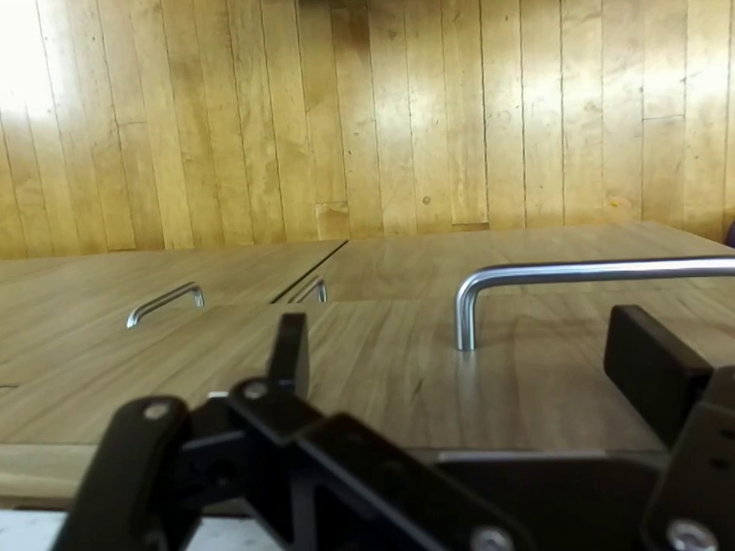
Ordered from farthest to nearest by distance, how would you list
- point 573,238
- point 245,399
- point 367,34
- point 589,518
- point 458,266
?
1. point 367,34
2. point 573,238
3. point 458,266
4. point 245,399
5. point 589,518

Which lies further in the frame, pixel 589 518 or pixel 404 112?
pixel 404 112

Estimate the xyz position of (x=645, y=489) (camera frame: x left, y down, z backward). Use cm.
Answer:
(-4.4, 3.4, -9.1)

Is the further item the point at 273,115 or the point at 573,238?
the point at 273,115

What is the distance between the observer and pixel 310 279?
1.946 ft

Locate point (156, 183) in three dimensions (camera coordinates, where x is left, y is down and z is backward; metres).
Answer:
(0.378, -0.165, -0.995)

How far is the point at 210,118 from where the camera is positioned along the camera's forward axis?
960mm

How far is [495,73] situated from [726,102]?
1.111ft

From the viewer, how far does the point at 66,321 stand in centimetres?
49.4

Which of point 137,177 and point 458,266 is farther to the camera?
point 137,177

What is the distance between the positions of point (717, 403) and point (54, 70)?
1144 mm

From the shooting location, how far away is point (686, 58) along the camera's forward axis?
2.769ft

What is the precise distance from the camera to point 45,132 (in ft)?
3.311

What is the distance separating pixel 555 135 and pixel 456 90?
16.9cm

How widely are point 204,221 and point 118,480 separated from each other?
37.34 inches

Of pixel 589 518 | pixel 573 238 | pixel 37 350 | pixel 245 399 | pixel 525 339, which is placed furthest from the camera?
pixel 573 238

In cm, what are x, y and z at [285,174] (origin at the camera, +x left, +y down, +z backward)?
(14.0, -17.4, -95.9)

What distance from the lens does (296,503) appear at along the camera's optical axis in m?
0.098

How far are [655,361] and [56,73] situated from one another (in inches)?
44.11

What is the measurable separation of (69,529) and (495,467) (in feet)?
0.220

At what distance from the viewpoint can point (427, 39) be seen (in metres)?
0.888

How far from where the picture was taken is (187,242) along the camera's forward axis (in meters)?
1.007

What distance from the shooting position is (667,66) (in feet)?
2.786
